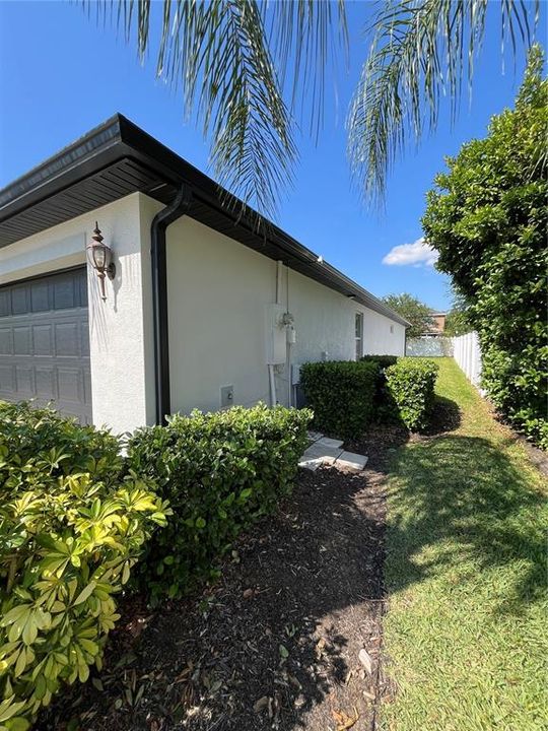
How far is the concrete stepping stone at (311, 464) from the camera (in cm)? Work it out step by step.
Opposite edges: (298, 462), (326, 464)
True span ≈ 40.5 cm
Span in the image = √((326 - 298)² + (464 - 462)²) = 28 px
Focal length ≈ 300 px
Distance from the camera = focal length × true span / span in the image = 300 × 40.5 / 28 = 433.9 cm
